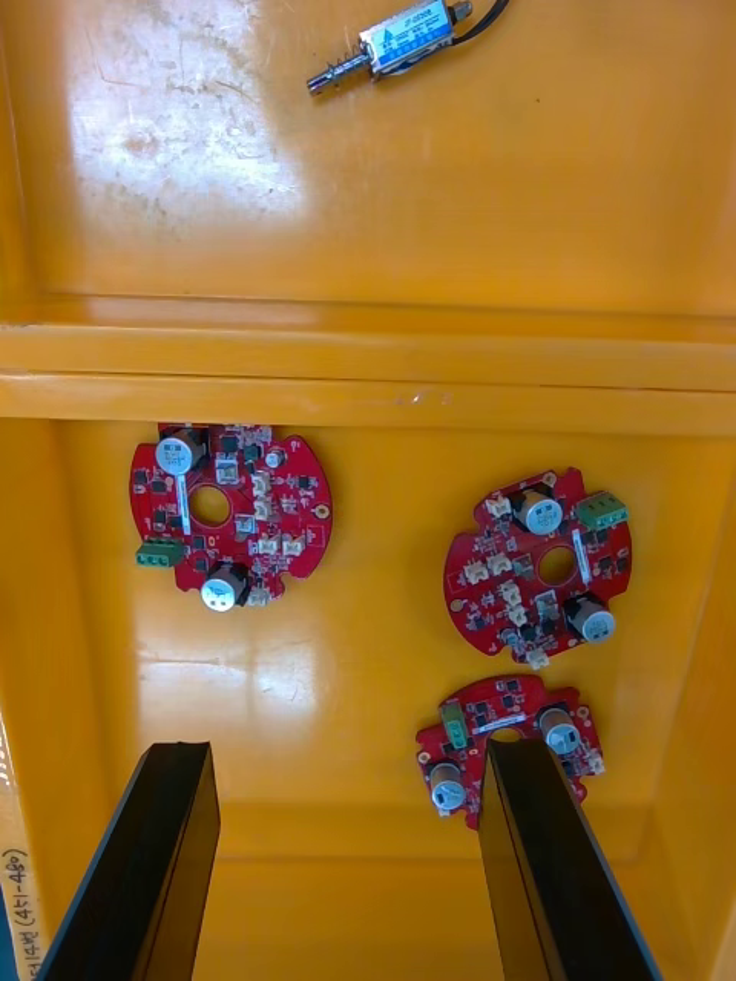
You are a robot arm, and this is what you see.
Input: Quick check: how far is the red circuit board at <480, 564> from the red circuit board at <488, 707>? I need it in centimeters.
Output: 8.5cm.
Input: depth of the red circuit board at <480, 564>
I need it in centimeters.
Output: 26.6cm.
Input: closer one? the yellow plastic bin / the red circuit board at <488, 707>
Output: The yellow plastic bin.
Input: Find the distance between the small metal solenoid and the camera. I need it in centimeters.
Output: 20.3cm.
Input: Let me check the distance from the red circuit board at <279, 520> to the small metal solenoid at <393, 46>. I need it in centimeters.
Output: 18.0cm.
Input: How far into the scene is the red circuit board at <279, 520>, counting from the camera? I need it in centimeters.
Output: 25.9cm.
